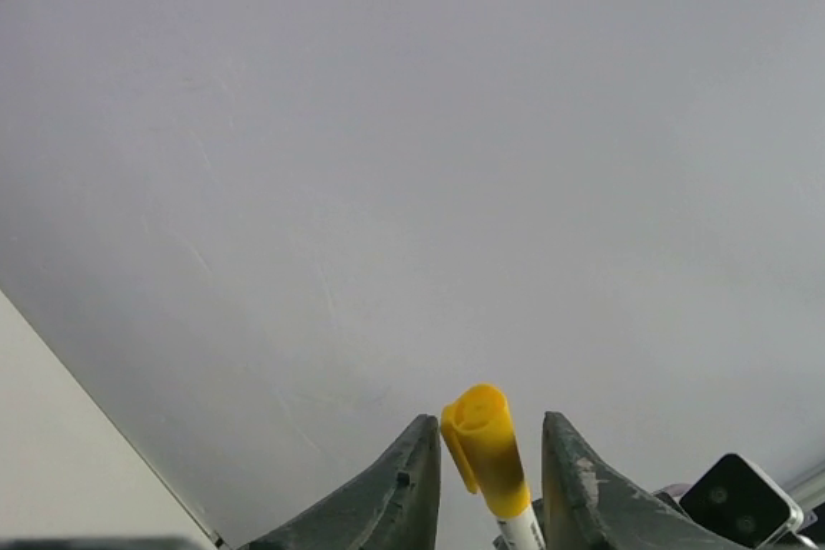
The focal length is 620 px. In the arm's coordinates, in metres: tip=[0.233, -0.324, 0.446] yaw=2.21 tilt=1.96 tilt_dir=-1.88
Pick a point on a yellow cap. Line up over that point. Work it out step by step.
Yellow cap: at (476, 421)
Spot straight below the gripper: below the picture
Offset right in the picture ≈ -0.007 m
Offset up in the picture ≈ -0.023 m (measured in the arm's xy plane; from this camera angle, the point appears above the landing spot)
Picture right, in the arm's axes = (cos(yaw), sin(yaw)) = (cos(2.21), sin(2.21)) = (-0.597, 0.803)
Picture up, in the arm's axes = (-sin(yaw), cos(yaw)) = (-0.803, -0.597)
Move = offset right × picture right + offset up × picture up = -0.007 × (-0.597, 0.803) + (-0.023) × (-0.803, -0.597) = (0.023, 0.008) m
New position = tip + move = (0.233, -0.324) + (0.023, 0.008) = (0.256, -0.316) m
Distance to move = √(0.023² + 0.008²) = 0.024 m
Lined up already (within 0.02 m)? 0.024 ≥ 0.02, so no
